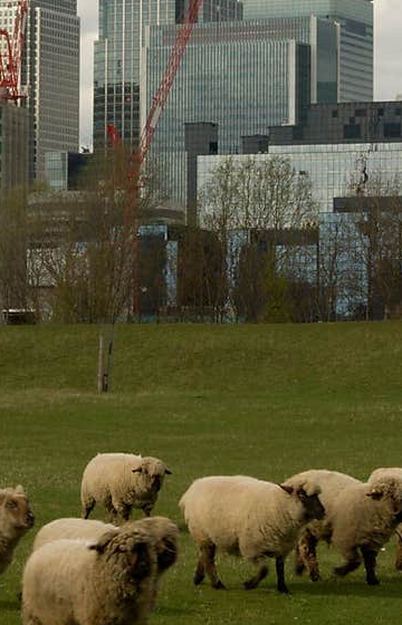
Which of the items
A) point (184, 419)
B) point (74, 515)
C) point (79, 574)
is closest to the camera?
point (79, 574)

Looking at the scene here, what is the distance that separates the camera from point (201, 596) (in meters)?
21.5

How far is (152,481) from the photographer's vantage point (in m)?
25.3

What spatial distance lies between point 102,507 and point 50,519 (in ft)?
3.04

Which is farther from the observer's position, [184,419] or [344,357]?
[344,357]

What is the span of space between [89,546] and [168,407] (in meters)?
43.3

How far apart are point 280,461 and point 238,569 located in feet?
51.3

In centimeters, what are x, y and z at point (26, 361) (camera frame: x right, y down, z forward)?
(-842, 235, 7726)

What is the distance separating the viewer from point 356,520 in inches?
892

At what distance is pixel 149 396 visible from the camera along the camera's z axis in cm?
6502

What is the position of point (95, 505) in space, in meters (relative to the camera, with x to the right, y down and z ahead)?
(-1.85, 3.36, 28.17)

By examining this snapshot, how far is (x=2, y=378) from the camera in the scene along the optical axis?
7427cm

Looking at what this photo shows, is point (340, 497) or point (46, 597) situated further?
point (340, 497)

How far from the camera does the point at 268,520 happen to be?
838 inches

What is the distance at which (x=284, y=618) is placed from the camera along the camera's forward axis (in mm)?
20051

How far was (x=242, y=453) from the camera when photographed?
138 feet

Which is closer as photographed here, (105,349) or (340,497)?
(340,497)

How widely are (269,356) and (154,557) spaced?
194 feet

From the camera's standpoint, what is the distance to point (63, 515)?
28512 mm

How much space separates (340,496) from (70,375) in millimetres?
51873

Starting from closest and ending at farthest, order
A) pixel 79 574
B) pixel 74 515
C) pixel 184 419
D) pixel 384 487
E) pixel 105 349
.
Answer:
pixel 79 574 < pixel 384 487 < pixel 74 515 < pixel 184 419 < pixel 105 349

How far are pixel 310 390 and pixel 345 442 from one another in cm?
2255

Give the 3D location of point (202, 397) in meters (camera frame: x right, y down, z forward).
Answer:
(0.06, 3.42, 64.52)
